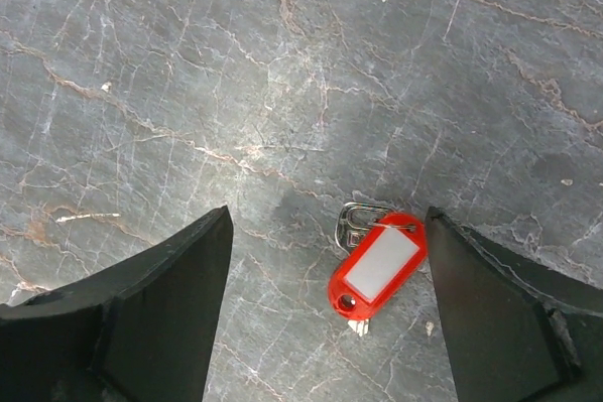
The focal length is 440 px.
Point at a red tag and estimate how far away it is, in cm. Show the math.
Pixel: (386, 257)
Endpoints: (338, 312), (418, 220)
Size in the image = sqrt((418 - 338)^2 + (312 - 220)^2) = 122 px
True size: about 4.8 cm
Depth = focal length * true size / size in the image = 440 * 4.8 / 122 = 17.3 cm
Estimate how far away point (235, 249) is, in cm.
18.2
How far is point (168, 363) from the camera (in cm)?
9.2
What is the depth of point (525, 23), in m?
0.154
